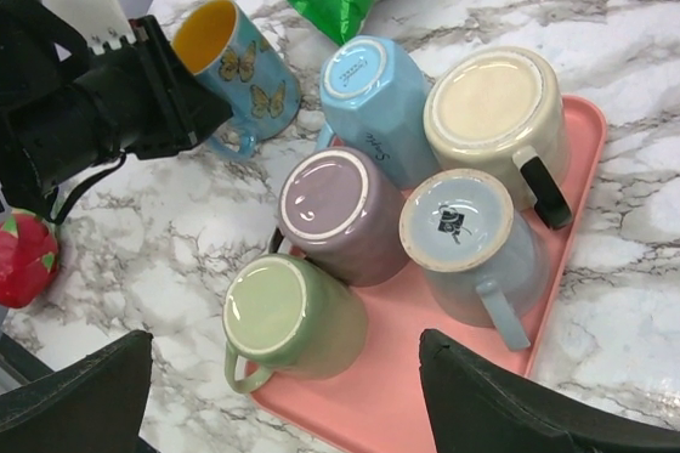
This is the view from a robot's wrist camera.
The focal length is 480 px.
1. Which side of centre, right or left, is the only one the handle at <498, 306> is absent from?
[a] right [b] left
[b]
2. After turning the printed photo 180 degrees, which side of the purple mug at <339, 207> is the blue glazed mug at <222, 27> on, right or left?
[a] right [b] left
[a]
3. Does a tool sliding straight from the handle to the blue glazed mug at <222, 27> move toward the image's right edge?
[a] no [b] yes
[a]
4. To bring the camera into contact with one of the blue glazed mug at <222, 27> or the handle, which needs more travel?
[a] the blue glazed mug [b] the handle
[a]
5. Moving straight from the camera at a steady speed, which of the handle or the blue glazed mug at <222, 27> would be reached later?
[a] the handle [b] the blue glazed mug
[b]
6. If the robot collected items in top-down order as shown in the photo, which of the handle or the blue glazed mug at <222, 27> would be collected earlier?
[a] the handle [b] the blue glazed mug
[b]
